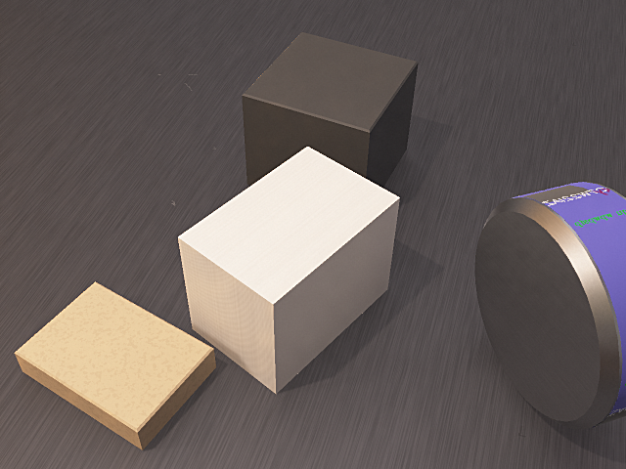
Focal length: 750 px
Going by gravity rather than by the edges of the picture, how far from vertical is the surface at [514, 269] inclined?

Approx. 0°

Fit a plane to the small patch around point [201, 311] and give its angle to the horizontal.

Approx. 90°

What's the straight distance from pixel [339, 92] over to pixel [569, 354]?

Approx. 15.9 centimeters

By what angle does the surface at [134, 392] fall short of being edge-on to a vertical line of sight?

Approx. 90°

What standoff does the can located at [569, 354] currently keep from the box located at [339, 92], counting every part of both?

Approx. 6.5 centimeters

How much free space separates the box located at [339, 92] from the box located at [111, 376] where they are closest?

Approx. 9.7 centimeters

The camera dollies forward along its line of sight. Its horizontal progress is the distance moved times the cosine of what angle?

Approx. 45°

